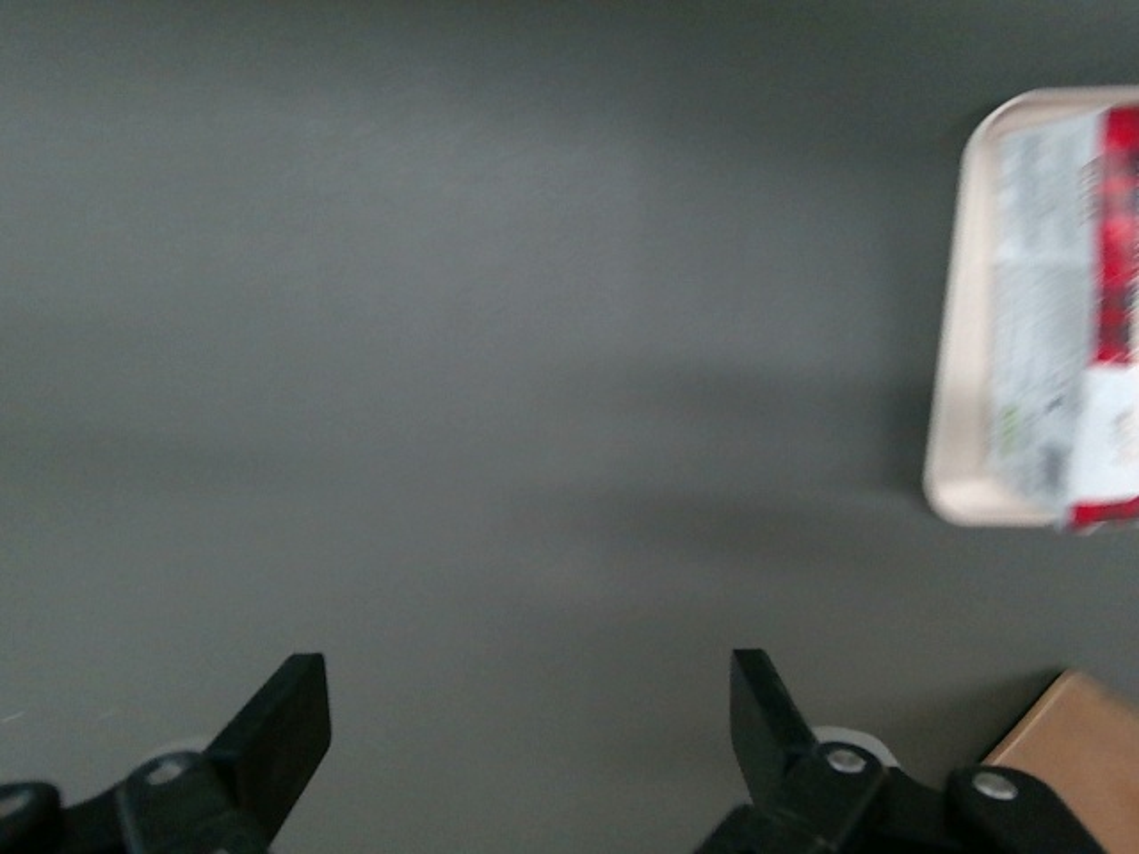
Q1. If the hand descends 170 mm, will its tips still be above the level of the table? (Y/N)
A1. Y.

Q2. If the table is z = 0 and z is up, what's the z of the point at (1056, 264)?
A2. 44 mm.

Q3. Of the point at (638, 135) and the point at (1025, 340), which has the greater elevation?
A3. The point at (1025, 340).

